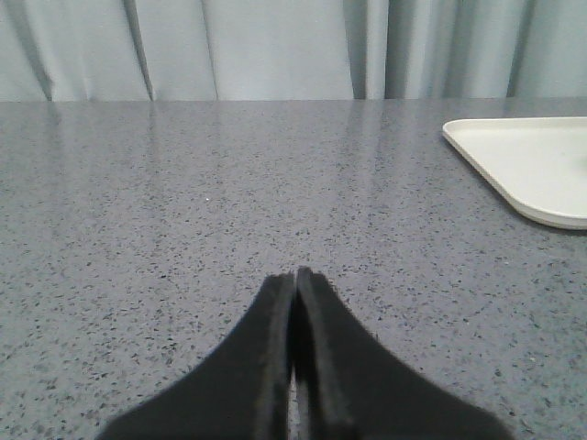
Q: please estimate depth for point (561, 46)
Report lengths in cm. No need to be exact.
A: ~62 cm
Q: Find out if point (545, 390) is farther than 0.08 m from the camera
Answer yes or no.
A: yes
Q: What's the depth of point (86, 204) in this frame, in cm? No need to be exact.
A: ~34 cm
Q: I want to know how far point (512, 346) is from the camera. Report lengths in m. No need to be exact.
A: ~0.20 m
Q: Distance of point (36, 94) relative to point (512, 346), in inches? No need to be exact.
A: ~26 in
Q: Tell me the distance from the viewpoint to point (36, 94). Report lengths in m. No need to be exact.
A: ~0.62 m
